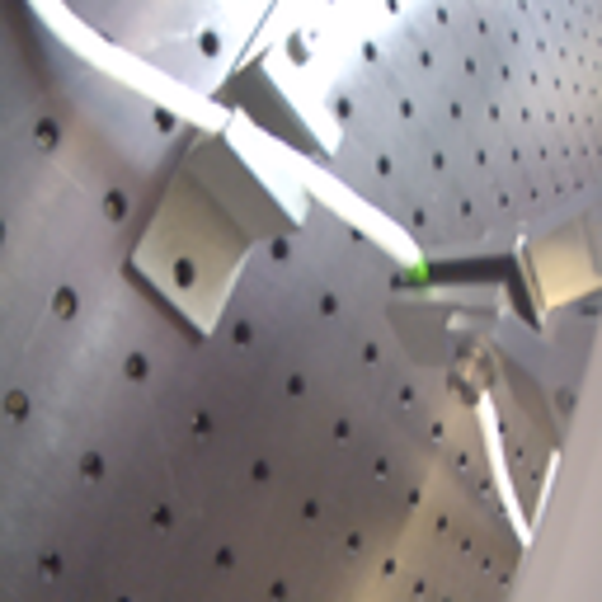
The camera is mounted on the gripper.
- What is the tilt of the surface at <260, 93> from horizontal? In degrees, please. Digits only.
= 81
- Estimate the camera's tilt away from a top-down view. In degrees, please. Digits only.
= 35
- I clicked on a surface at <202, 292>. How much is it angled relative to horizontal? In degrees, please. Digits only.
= 2
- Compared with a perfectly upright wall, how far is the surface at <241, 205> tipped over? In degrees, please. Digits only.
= 3
